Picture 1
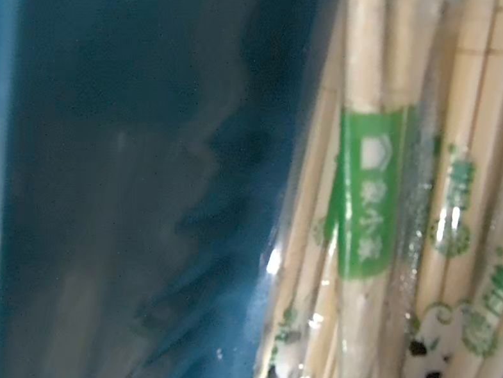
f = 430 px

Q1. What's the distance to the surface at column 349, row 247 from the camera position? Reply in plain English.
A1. The surface at column 349, row 247 has a depth from the camera of 0.079 meters.

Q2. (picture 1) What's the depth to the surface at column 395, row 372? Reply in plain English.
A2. In camera coordinates, the surface at column 395, row 372 has a depth of 0.090 meters.

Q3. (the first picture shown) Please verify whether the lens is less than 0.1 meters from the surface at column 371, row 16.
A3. Yes.

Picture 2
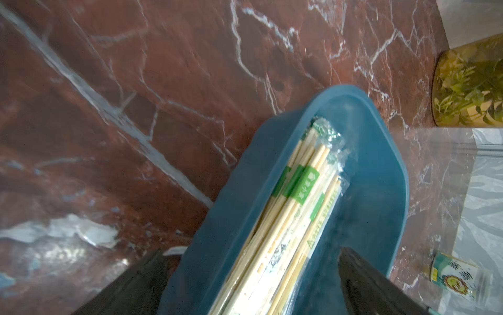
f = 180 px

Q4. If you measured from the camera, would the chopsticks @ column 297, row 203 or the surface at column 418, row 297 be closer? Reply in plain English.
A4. Between the chopsticks @ column 297, row 203 and the surface at column 418, row 297, the one closer to the camera is the chopsticks @ column 297, row 203.

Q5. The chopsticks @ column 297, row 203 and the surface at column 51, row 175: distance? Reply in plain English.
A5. A string stretched from the chopsticks @ column 297, row 203 to the surface at column 51, row 175 would measure 0.145 meters.

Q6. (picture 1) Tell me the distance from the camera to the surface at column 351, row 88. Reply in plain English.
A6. The estimated depth of the surface at column 351, row 88 from the camera is 0.070 meters.

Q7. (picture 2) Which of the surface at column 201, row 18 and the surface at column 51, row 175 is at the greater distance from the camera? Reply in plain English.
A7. Comparing the surface at column 201, row 18 with the surface at column 51, row 175, the object at greater depth is the surface at column 201, row 18.

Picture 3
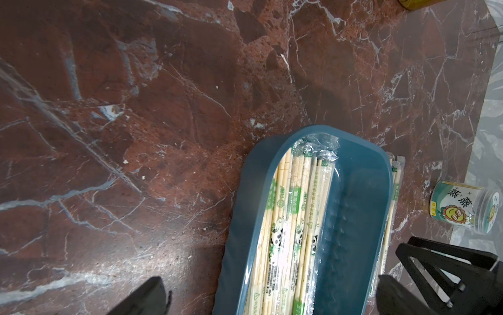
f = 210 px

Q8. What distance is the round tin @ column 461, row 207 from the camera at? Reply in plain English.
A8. The camera depth at the round tin @ column 461, row 207 is 0.368 meters.

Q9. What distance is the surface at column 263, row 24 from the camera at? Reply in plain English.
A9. The surface at column 263, row 24 appears at a camera distance of 0.197 meters.

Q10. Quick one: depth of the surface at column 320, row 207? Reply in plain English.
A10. The distance from the camera to the surface at column 320, row 207 comes out to 0.238 meters.

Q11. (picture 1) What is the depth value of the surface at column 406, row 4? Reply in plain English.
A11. The depth of the surface at column 406, row 4 is 0.066 meters.

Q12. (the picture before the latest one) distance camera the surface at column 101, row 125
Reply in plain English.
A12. The surface at column 101, row 125 sits 0.099 meters from the camera.

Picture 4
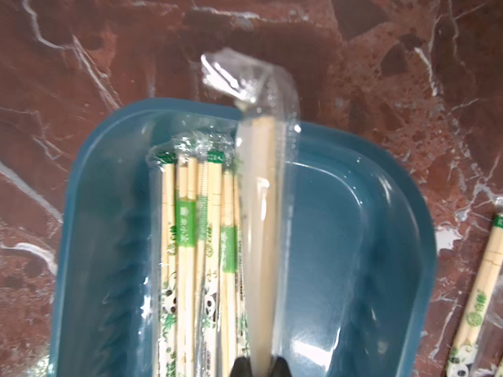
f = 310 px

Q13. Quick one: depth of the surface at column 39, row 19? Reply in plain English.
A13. The camera sees the surface at column 39, row 19 at a depth of 0.218 meters.

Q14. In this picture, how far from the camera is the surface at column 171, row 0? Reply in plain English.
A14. The surface at column 171, row 0 lies at roughly 0.199 meters from the camera.

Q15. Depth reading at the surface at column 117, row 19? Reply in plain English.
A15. The surface at column 117, row 19 lies at roughly 0.207 meters from the camera.

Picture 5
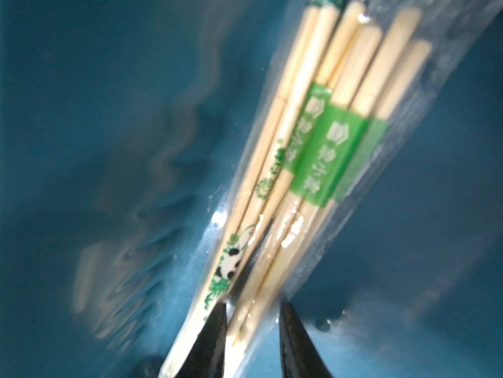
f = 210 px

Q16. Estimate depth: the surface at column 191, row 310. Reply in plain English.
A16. From where the picture was taken, the surface at column 191, row 310 is about 0.104 meters away.

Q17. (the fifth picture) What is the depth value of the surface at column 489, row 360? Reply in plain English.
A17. The distance between the lens and the surface at column 489, row 360 is 0.077 meters.

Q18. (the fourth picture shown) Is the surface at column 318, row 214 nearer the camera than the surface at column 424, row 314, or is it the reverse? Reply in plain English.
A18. Of the surface at column 318, row 214 and the surface at column 424, row 314, the lower depth value goes to the surface at column 424, row 314.

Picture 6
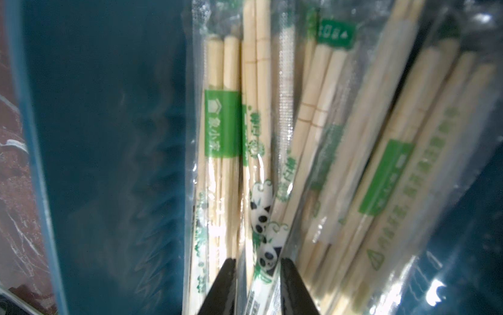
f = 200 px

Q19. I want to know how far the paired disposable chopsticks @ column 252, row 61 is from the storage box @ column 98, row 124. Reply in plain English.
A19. The distance separating the paired disposable chopsticks @ column 252, row 61 and the storage box @ column 98, row 124 is roughly 0.057 meters.

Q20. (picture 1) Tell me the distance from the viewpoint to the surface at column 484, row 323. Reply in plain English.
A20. Looking through the camera, the surface at column 484, row 323 is about 0.077 meters away.

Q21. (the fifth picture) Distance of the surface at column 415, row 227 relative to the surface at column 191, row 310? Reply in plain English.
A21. Going straight from the surface at column 191, row 310 to the surface at column 415, row 227 covers 0.102 meters.

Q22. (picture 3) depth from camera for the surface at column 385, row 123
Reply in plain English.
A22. The surface at column 385, row 123 sits 0.304 meters from the camera.

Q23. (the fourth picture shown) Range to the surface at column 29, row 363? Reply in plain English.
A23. The estimated depth of the surface at column 29, row 363 from the camera is 0.248 meters.

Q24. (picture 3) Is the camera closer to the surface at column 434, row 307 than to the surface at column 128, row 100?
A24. No.

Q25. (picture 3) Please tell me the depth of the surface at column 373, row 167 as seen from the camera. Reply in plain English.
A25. From where the picture was taken, the surface at column 373, row 167 is about 0.217 meters away.

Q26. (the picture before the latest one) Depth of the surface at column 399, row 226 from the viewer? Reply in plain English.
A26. The z-distance from the camera to the surface at column 399, row 226 is 0.076 meters.

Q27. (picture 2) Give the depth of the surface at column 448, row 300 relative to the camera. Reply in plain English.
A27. The surface at column 448, row 300 is at a depth of 0.560 meters.

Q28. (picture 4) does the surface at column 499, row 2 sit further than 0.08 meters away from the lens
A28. Yes.

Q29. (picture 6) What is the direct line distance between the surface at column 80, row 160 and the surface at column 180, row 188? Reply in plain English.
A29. Measured point to point, the surface at column 80, row 160 and the surface at column 180, row 188 are 0.056 meters apart.

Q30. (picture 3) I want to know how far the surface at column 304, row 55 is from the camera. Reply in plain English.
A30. The surface at column 304, row 55 appears at a camera distance of 0.221 meters.

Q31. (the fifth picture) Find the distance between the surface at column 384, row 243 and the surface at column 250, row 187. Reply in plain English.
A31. The vector from the surface at column 384, row 243 to the surface at column 250, row 187 has a length of 0.054 meters.

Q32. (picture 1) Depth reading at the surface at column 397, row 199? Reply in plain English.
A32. The camera is separated from the surface at column 397, row 199 by 0.076 meters.

